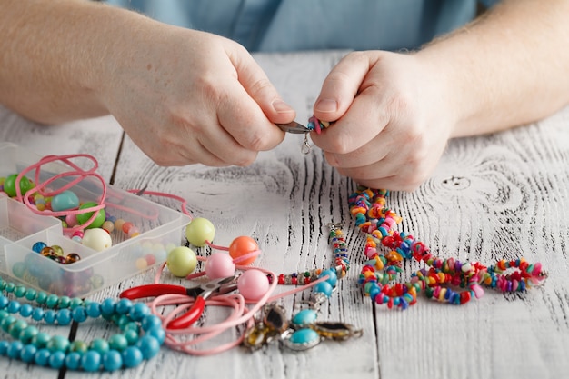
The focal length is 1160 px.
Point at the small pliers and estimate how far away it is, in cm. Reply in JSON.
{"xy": [188, 292], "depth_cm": 93.7}
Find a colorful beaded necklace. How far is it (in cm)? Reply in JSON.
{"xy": [436, 265], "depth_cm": 97.3}
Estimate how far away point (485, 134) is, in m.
1.248
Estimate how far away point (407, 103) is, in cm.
104.5
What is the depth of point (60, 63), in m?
1.139
